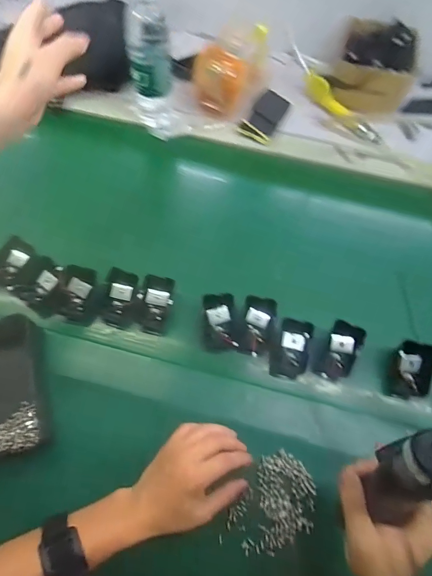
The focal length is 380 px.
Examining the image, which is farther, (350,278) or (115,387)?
(350,278)

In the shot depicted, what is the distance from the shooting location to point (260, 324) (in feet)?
1.690

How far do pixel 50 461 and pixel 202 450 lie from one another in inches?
9.89

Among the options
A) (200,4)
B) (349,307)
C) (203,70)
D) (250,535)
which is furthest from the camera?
(200,4)

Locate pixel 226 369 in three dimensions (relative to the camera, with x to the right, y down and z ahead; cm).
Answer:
(1.5, 11.2, 51.5)

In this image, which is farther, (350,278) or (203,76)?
(350,278)

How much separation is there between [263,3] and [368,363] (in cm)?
97.7

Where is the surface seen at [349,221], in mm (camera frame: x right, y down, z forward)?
(294, -146, 841)

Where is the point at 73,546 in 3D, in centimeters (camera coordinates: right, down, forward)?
(-13.3, 24.2, 35.0)

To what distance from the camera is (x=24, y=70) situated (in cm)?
35.9

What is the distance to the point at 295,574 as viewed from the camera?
39.4 centimetres

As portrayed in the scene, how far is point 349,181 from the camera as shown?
88.1 centimetres

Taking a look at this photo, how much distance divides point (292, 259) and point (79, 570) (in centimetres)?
73.9

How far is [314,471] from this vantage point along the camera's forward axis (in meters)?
0.440

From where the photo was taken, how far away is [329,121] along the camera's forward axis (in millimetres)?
680

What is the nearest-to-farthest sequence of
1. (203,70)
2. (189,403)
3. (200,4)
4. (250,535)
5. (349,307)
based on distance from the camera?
(250,535)
(189,403)
(203,70)
(349,307)
(200,4)

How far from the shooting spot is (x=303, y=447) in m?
0.462

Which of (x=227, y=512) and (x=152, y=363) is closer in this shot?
(x=227, y=512)

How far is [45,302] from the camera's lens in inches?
20.39

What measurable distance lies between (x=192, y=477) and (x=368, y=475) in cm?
16.7

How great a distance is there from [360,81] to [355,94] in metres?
0.027

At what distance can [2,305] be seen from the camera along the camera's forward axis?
1.742ft

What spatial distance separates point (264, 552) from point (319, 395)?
18.9 cm
